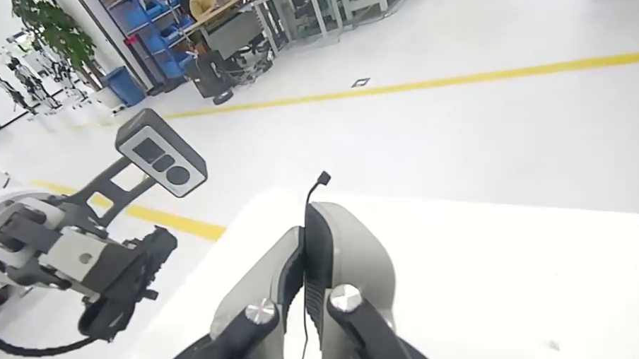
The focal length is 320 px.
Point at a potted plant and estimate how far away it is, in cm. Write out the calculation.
Position in the image: (34, 7)
Edge pixels: (47, 45), (73, 19)
Size in pixels = √((73 - 47)² + (45 - 19)²) = 37 px
Actual size ≈ 51.1 cm
Distance = focal length × actual size / size in pixels = 320 × 51.1 / 37 = 441.9 cm
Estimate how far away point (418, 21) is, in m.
2.846
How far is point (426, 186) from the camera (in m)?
1.446
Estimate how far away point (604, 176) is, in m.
1.128
